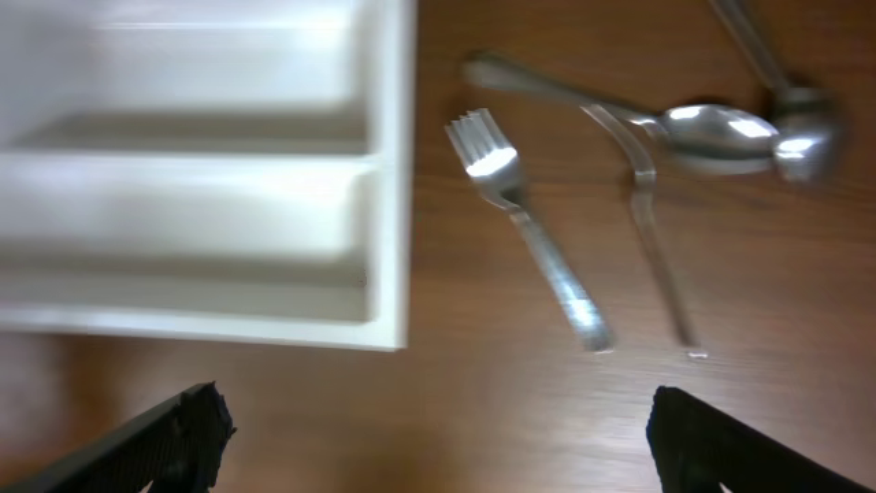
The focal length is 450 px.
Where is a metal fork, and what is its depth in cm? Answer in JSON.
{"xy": [485, 149], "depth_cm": 30.0}
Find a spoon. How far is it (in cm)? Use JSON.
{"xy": [719, 137], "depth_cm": 28.6}
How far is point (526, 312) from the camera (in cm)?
31.8
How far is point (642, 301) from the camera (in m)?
0.309
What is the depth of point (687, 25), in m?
0.276
